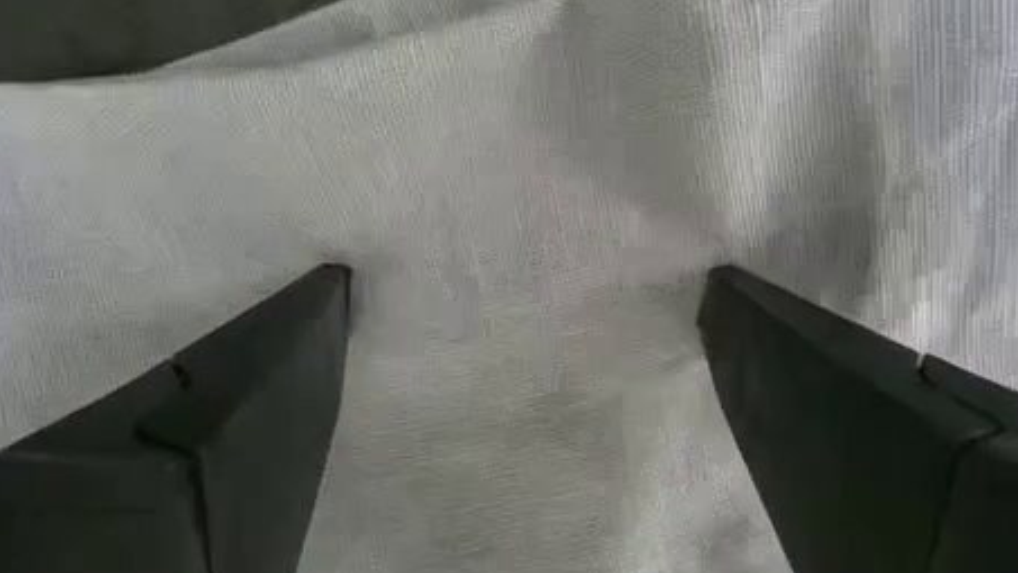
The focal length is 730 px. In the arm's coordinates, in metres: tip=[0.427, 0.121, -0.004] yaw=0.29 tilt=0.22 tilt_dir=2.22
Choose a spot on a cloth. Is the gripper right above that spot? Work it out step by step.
Cloth: pixel (522, 205)
Going straight down, the gripper lands at: (542, 302)
Error right in the picture ≈ -0.004 m
Error up in the picture ≈ 0.016 m
Picture right, in the arm's axes = (cos(yaw), sin(yaw)) = (cos(0.29), sin(0.29)) = (0.958, 0.286)
Picture up, in the arm's axes = (-sin(yaw), cos(yaw)) = (-0.286, 0.958)
Move = error right × picture right + error up × picture up = -0.004 × (0.958, 0.286) + 0.016 × (-0.286, 0.958) = (-0.008, 0.014) m
New position = tip + move = (0.427, 0.121) + (-0.008, 0.014) = (0.419, 0.135) m
Length of the move = √((-0.008)² + 0.014²) = 0.016 m
Lined up (within 0.02 m)? 0.016 < 0.02, so yes
